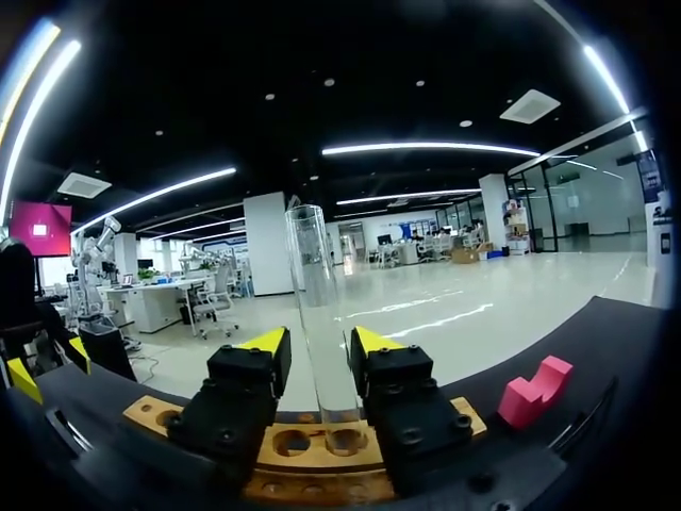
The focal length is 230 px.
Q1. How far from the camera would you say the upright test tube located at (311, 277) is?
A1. It's about 0.10 m away.

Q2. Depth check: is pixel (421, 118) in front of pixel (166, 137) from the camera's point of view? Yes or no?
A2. No.

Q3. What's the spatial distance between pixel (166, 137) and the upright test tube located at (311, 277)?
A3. Straight line: 3.33 m.

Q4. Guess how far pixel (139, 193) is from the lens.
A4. 3.25 m.

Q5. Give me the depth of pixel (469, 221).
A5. The camera is 5.43 m from pixel (469, 221).

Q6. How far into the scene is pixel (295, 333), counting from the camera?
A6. It's roughly 2.60 m from the lens.

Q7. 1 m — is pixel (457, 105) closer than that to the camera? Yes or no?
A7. No.

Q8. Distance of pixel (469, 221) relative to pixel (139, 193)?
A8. 8.11 m or so.

